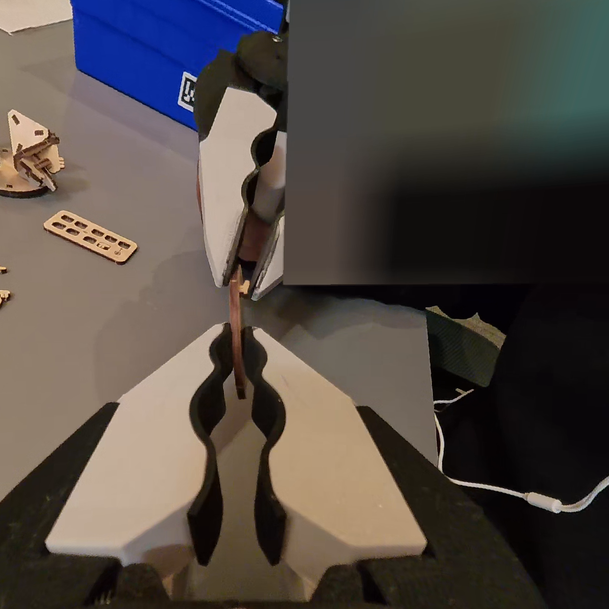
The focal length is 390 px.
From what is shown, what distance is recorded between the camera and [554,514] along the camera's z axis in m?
0.191

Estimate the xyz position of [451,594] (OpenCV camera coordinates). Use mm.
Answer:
(21, 43, 56)

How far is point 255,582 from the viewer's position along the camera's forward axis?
0.143 metres

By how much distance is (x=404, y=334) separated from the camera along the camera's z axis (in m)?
0.331

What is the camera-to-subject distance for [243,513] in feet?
0.531

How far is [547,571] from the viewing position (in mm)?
177

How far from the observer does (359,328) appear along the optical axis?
310mm

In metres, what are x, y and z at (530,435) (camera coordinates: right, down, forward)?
(0.120, 0.075, 0.226)

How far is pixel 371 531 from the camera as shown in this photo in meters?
0.063

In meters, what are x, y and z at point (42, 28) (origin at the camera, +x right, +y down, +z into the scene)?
(-0.299, -0.304, 0.459)

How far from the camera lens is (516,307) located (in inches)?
14.10

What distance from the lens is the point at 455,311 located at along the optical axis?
0.384m
